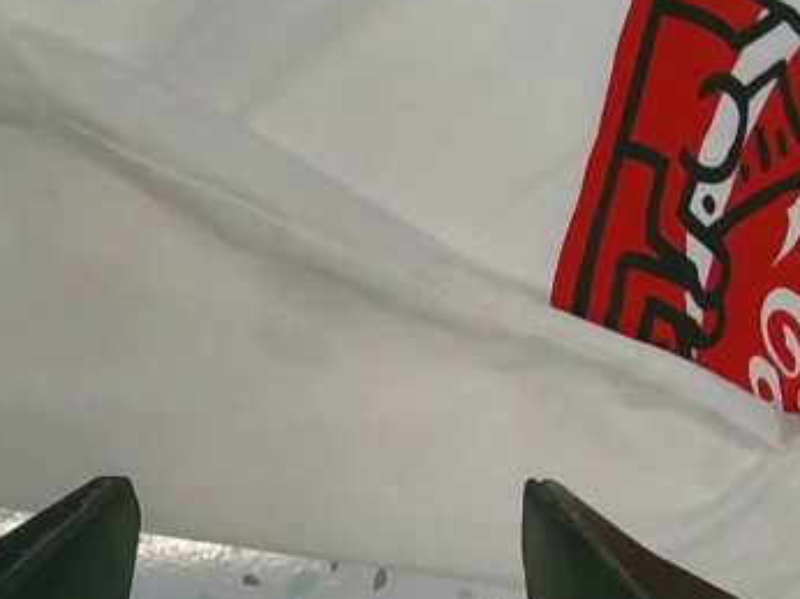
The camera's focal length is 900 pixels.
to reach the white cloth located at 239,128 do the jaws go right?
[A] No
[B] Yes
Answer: A
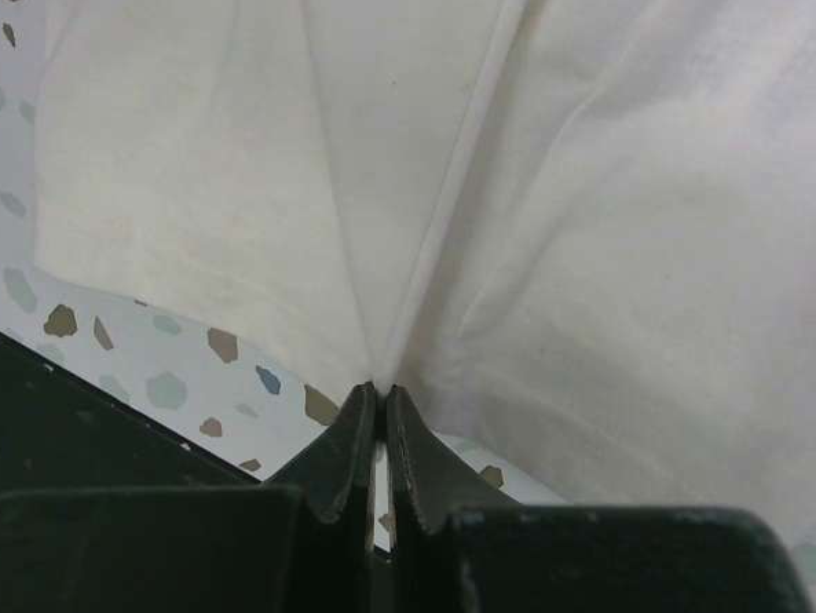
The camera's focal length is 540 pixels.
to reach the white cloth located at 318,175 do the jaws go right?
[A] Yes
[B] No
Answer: B
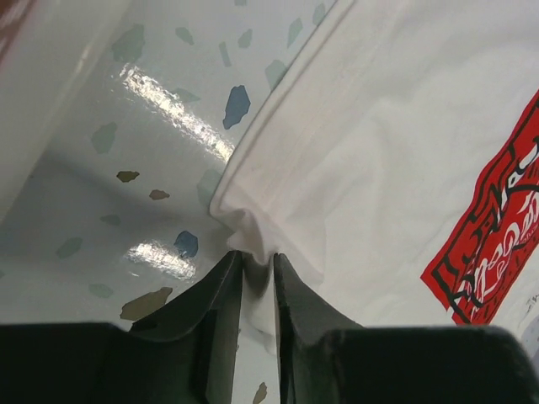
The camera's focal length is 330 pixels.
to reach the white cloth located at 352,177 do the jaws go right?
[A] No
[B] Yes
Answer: B
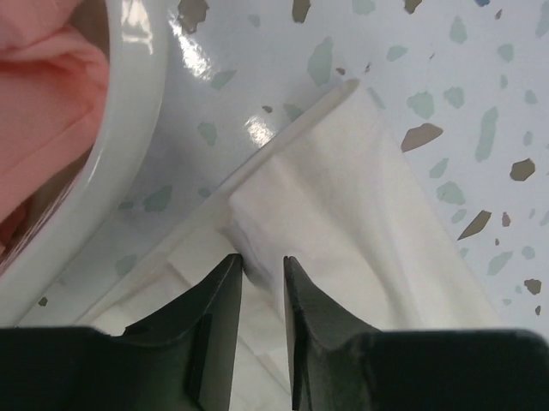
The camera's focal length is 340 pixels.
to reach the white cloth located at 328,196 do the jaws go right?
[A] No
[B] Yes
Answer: B
